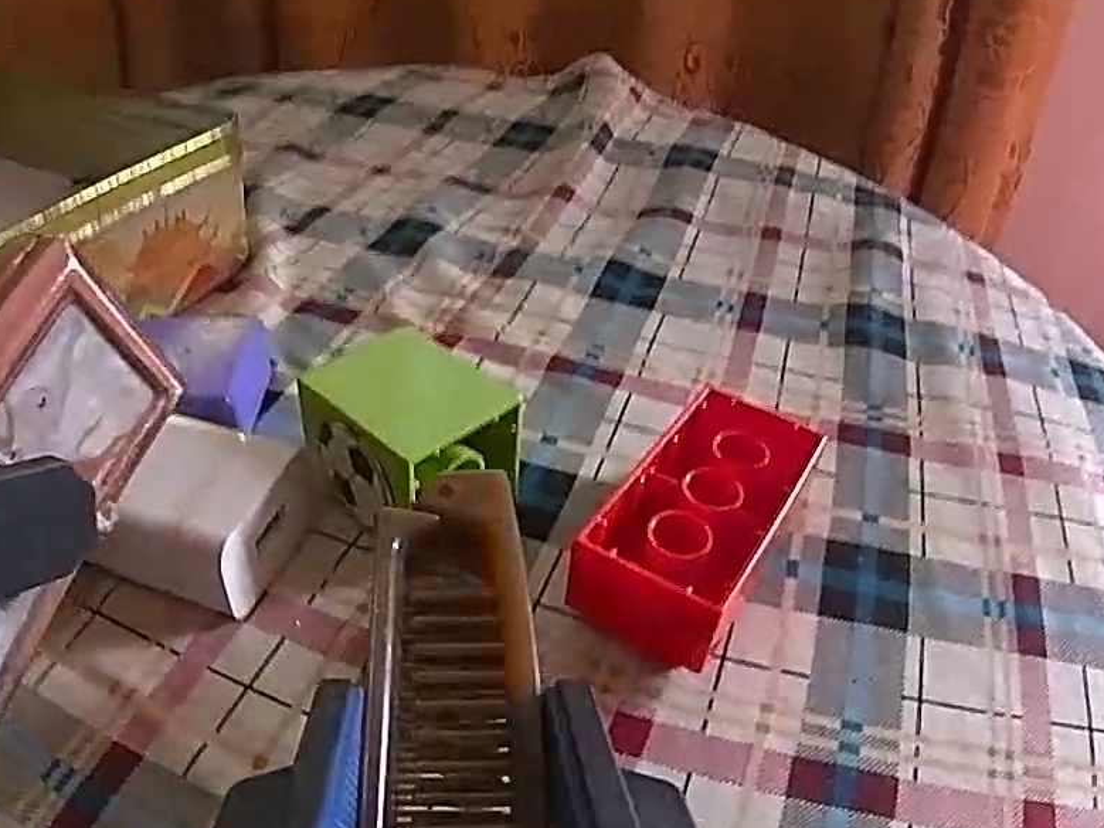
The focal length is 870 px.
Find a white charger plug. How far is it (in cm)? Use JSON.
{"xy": [211, 532], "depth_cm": 16.4}
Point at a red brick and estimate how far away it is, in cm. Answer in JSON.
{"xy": [693, 518], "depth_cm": 16.5}
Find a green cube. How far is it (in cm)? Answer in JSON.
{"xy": [410, 411], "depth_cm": 17.6}
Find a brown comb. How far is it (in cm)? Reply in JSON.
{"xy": [459, 783], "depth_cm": 11.0}
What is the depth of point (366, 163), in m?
0.352
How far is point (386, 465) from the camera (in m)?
0.172
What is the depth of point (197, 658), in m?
0.167
